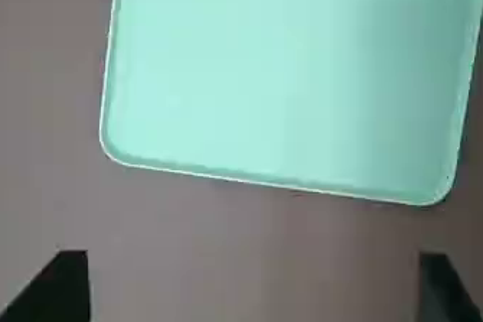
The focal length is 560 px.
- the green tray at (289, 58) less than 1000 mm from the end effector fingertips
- Yep.
